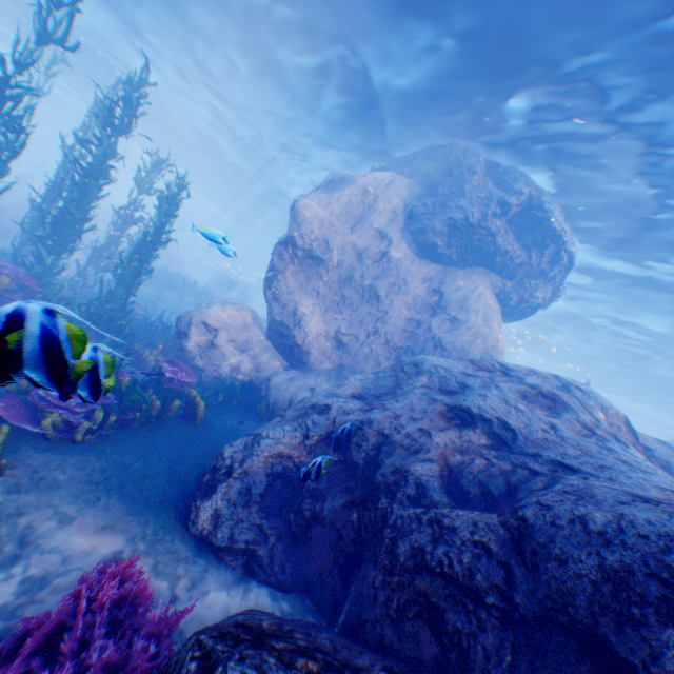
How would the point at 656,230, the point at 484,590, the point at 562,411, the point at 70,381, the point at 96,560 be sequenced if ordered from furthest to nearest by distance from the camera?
the point at 656,230 → the point at 562,411 → the point at 96,560 → the point at 484,590 → the point at 70,381

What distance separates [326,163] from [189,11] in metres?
8.98

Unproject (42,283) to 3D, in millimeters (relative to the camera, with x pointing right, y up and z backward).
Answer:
(-7486, 1353, -8570)

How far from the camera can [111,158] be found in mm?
9062

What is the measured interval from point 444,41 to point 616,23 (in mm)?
4078

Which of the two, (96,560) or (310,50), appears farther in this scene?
(310,50)

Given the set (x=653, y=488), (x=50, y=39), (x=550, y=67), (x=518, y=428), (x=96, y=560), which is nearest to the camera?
(x=96, y=560)

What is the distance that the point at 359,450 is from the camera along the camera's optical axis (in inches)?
211

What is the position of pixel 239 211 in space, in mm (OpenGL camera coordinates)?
(-13721, 17727, -47469)

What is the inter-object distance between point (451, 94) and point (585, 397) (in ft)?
33.8

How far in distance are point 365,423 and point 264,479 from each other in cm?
185

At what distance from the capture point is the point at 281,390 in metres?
8.70

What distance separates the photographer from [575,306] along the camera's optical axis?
2167cm

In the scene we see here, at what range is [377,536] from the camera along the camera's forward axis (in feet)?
13.2

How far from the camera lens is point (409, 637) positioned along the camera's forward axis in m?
3.06

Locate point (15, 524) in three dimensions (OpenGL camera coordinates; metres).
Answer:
(-3.35, -1.96, -3.51)

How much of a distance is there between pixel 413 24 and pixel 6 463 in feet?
43.6

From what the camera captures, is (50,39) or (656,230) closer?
(50,39)

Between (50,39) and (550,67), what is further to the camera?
(550,67)

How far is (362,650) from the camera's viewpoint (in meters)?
3.01

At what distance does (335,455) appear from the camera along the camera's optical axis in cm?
540

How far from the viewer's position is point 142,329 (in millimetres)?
11180

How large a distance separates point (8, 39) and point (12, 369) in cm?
4437
